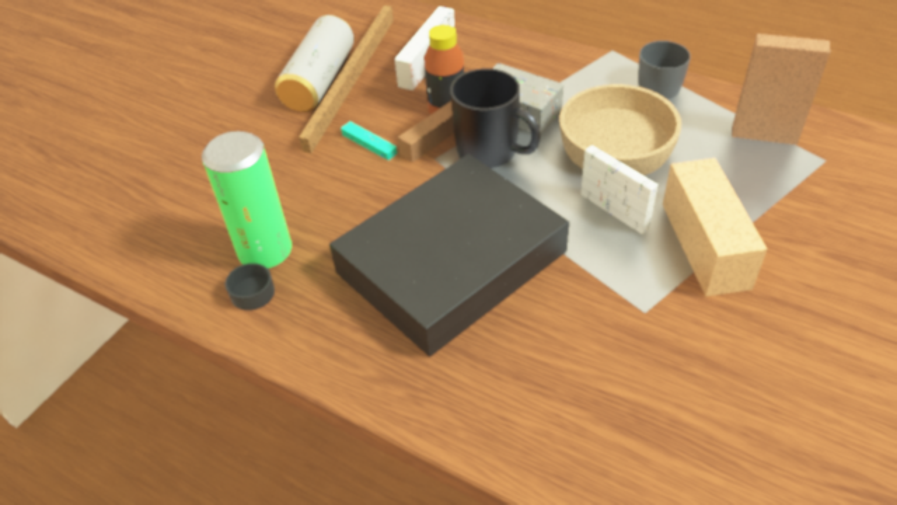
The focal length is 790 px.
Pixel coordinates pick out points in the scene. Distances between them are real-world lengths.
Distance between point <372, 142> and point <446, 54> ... 12.6 cm
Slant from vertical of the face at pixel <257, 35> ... 90°
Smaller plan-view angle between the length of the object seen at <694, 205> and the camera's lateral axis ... 82°
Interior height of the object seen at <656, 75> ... 3.7 cm
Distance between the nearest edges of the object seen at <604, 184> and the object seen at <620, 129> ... 2.0 cm
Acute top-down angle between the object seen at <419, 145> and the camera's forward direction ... 47°
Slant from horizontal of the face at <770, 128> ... 90°
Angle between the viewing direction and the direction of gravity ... 43°
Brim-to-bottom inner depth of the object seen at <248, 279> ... 1.8 cm
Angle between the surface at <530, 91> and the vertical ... 90°
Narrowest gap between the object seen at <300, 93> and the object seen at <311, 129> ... 0.6 cm
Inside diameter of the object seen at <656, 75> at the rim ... 5.4 cm
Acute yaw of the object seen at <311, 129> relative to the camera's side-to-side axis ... 74°
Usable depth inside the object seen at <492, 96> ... 7.6 cm
